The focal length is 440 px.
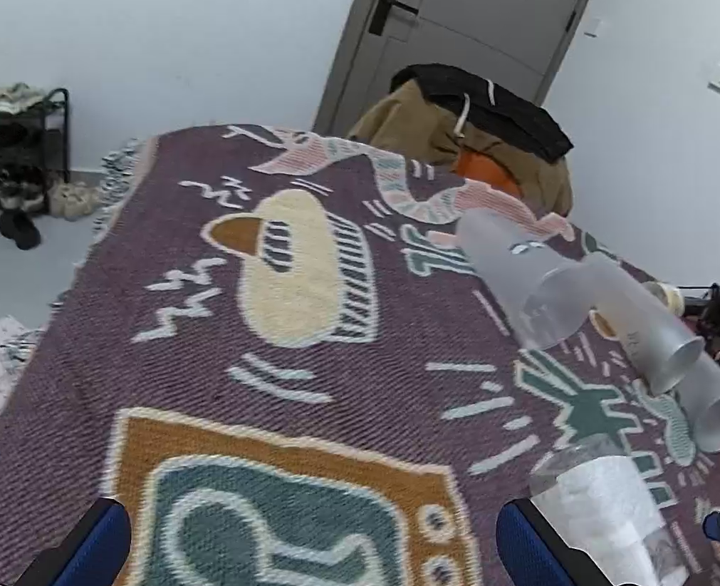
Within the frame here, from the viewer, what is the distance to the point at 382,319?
328 mm

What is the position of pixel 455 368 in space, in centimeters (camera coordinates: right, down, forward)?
(7.0, 5.3, 31.2)

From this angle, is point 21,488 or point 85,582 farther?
point 21,488

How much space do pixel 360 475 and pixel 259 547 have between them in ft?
0.221

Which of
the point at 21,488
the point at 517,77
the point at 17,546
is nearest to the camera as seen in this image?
the point at 17,546

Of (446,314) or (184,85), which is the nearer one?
(446,314)

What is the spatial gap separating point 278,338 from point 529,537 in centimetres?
20.9

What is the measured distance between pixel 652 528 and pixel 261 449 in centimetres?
21.7

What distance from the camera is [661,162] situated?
1111 mm

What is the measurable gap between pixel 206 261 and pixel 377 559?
0.767 feet

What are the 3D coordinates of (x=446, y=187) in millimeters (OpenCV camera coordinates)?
(112, -138, 551)

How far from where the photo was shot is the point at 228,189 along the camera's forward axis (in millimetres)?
413

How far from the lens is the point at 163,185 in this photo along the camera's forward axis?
1.255 feet

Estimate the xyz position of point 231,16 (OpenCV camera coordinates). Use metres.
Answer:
(-0.439, -1.082, 1.382)

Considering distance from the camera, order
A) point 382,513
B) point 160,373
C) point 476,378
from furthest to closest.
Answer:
1. point 476,378
2. point 160,373
3. point 382,513

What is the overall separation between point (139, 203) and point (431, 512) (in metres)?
0.332

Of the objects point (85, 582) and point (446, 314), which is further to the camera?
point (446, 314)

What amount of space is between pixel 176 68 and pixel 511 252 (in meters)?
1.615

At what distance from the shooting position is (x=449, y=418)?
0.880 ft

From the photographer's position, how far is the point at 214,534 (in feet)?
0.529

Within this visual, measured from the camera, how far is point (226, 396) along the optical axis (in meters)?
0.225

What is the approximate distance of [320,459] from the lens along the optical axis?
0.212m

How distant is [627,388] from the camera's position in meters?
0.398
